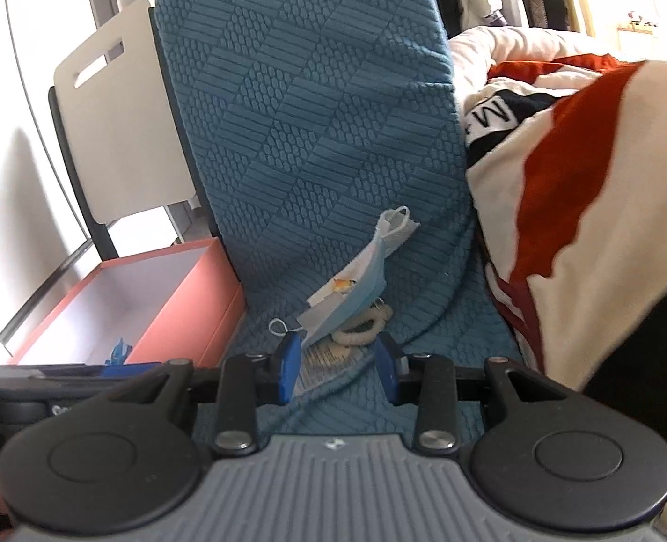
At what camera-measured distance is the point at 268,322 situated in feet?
1.58

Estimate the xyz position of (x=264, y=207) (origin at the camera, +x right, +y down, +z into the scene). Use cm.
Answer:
(-9.5, -8.7, 45.9)

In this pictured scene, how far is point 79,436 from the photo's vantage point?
1.89 inches

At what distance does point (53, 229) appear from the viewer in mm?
607

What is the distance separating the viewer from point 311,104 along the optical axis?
1.243 ft

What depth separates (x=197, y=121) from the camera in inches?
16.10

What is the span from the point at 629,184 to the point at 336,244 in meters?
0.37

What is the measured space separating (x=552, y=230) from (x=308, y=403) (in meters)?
0.29

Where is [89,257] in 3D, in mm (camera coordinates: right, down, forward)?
(-623, -28, 721)

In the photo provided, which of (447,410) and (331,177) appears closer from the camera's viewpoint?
(447,410)

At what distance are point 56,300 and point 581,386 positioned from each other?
2.943 ft

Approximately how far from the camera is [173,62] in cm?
36.8

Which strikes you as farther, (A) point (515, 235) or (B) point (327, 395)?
(B) point (327, 395)

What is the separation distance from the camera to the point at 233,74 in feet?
1.23

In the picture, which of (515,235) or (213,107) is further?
(213,107)

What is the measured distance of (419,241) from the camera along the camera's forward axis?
44.0 cm

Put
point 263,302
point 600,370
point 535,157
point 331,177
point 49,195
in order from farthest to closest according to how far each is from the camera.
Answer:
point 49,195 → point 263,302 → point 331,177 → point 535,157 → point 600,370

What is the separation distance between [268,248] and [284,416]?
240 mm

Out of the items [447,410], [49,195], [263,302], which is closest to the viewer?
[447,410]

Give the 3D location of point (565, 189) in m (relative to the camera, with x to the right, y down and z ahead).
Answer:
(0.172, -0.059, 0.209)

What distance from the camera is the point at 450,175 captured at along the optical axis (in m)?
0.40

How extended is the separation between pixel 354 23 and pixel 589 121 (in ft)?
0.92

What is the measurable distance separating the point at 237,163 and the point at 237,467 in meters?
0.43
